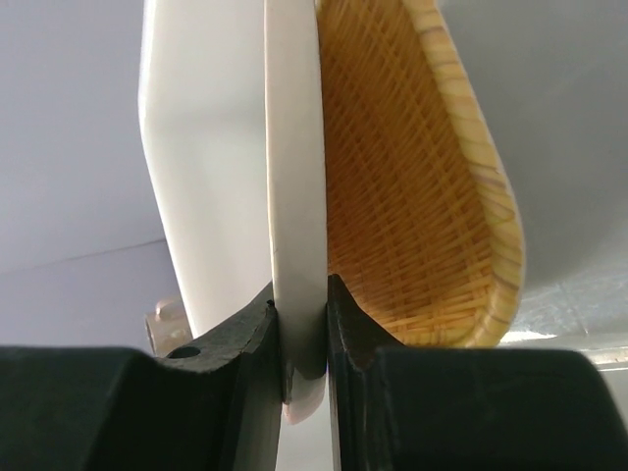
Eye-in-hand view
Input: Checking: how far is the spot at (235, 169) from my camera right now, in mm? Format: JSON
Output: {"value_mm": 317}
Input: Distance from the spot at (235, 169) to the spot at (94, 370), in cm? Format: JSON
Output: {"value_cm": 29.6}
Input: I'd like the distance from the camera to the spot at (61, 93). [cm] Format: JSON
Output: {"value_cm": 41.3}
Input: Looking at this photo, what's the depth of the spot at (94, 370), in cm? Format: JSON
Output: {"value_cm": 3.3}
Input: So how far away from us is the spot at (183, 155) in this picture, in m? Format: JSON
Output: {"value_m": 0.308}
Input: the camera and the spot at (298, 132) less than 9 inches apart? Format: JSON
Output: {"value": true}
